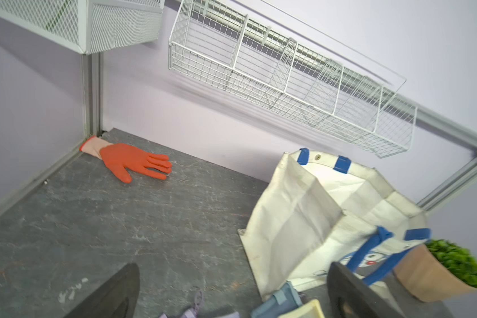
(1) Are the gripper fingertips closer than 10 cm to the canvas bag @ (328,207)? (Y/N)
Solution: N
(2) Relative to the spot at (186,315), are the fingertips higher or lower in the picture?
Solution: higher
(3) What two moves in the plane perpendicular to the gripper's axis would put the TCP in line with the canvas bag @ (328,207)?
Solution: 15.3 cm to the right and 9.2 cm down
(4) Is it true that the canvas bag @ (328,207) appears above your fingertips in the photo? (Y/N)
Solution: Y
